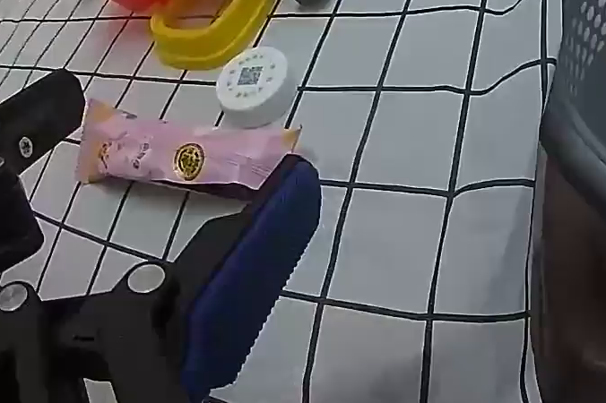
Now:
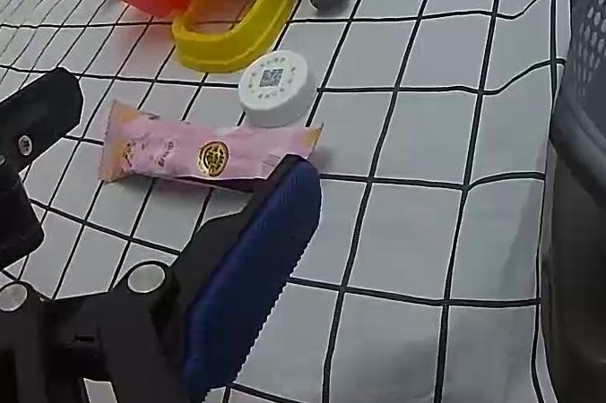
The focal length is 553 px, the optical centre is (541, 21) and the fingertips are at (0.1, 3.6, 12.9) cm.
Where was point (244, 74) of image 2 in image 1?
[222, 72]
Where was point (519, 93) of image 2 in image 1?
[507, 94]
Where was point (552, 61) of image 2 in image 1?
[542, 60]
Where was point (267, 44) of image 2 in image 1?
[247, 40]
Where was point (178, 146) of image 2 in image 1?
[154, 147]
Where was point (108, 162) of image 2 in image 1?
[85, 163]
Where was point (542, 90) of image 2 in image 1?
[531, 91]
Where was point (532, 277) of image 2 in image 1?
[521, 290]
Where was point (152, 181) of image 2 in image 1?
[129, 183]
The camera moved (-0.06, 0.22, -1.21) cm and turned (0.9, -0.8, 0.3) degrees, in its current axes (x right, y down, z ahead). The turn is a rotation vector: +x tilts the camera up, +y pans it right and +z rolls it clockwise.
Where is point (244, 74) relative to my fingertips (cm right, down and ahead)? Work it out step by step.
In image 1: (222, 72)
Lens distortion: too large to triangulate
Estimated depth ~ 23.7 cm
Right of the camera ~ -14.2 cm
Down from the camera ~ 2.5 cm
Offset = (right, down, depth) - fingertips = (-14.2, 2.5, 23.7) - (0.1, 3.6, 12.9) = (-14.3, -1.1, 10.8) cm
Between the fingers? no
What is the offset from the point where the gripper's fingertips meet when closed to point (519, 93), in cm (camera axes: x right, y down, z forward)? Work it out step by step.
In image 1: (507, 94)
Lens distortion: small
Corrected for the turn = (507, 94) rotated by (-0.9, 0.8, -0.3) degrees = (515, 103)
Shift in y = 103 - 93 = 10 px
Pixels from centre = 103 - 21 = 82 px
Depth = (focal length * move down - pixels from centre * move ahead) / shift = (553 * 0.22 - 82 * (-1.21)) / 10 = (121.66 - (-99.22)) / 10 = 220.88 / 10 = 22.1 cm
Right of the camera = (x - centre x) * depth / focal length = (519 - 541) * 22.1 / 553 = -0.9 cm
Down from the camera = (y - centre y) * depth / focal length = (93 - 21) * 22.1 / 553 = 2.9 cm
Offset = (right, down, depth) - fingertips = (-0.9, 2.9, 22.1) - (0.1, 3.6, 12.9) = (-1.0, -0.7, 9.2) cm
Between the fingers? no
